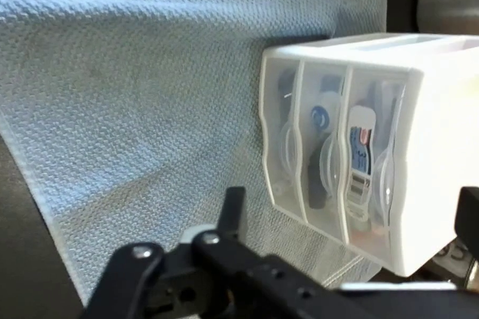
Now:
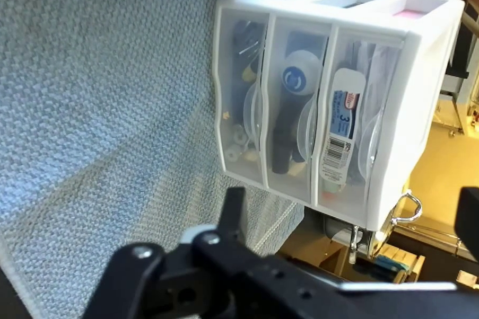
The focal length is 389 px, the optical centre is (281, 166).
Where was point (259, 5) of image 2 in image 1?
[292, 53]
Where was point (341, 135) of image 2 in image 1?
[361, 171]
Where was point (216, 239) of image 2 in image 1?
on the gripper
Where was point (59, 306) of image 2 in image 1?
hidden
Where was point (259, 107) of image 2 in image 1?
[293, 144]
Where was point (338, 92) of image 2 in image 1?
[354, 128]
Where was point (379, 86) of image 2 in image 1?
[391, 122]
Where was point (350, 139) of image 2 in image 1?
[368, 175]
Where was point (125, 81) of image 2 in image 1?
[171, 115]
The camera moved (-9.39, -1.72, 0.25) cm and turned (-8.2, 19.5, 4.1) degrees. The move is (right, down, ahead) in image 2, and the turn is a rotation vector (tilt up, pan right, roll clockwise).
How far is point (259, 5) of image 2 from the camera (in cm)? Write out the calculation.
Match in image 1: (292, 53)
Lens distortion: small
Without the rotation = (292, 53) rotated by (8.2, -19.5, -4.1) degrees = (141, -15)
Parallax in x = 141 − 259 = -118 px
Pixels from centre = 141 − 281 = -140 px
Depth = (focal length × move right − pixels from centre × move ahead) ÷ parallax = (389 × (-9.39) − (-140) × 0.25) ÷ (-118) = (-3652.71 − (-35)) ÷ (-118) = -3617.71 ÷ (-118) = 30.7 cm
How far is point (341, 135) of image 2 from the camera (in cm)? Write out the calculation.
Match in image 1: (361, 171)
Lens distortion: small
Without the rotation = (361, 171) rotated by (8.2, -19.5, -4.1) degrees = (225, 114)
Parallax in x = 225 − 341 = -116 px
Pixels from centre = 225 − 281 = -56 px
Depth = (focal length × move right − pixels from centre × move ahead) ÷ parallax = (389 × (-9.39) − (-56) × 0.25) ÷ (-116) = (-3652.71 − (-14)) ÷ (-116) = -3638.71 ÷ (-116) = 31.4 cm
